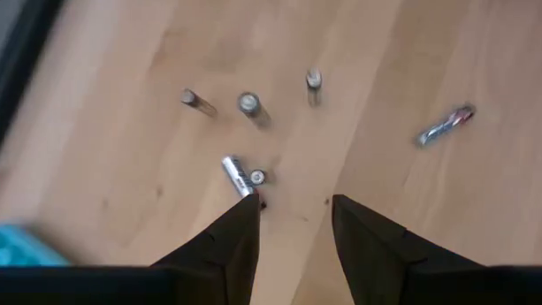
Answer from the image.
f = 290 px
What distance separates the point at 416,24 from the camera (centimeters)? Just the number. 23.0
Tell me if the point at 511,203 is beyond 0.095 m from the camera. yes
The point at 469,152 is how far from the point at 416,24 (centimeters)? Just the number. 11.0
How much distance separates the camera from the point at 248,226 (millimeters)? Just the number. 78
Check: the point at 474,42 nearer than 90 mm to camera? no
